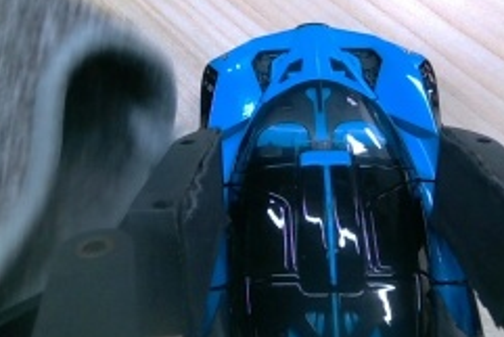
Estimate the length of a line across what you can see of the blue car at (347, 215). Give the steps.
Actual size ≈ 4.3 cm
Opposite edges: (227, 239), (434, 198)
Size in the image = √((434 - 227)² + (239 - 198)²) = 211 px
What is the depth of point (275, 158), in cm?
9.4
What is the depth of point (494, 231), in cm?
7.2
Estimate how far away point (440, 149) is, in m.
0.09
